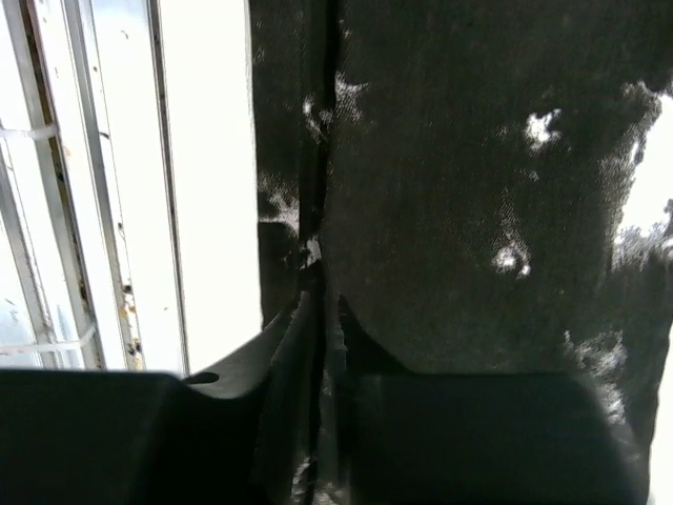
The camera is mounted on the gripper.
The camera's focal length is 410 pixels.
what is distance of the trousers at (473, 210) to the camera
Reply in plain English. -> From the viewpoint of this photo, the trousers at (473, 210) is 16.9 cm away.
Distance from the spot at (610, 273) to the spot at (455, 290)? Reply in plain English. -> The 3D distance between the spot at (455, 290) and the spot at (610, 273) comes to 7.2 cm.
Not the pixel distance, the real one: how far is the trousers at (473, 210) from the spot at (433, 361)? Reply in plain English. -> Measured in 3D, the distance from the trousers at (473, 210) to the spot at (433, 361) is 7.3 cm.
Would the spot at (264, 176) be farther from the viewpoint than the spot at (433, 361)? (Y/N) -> N
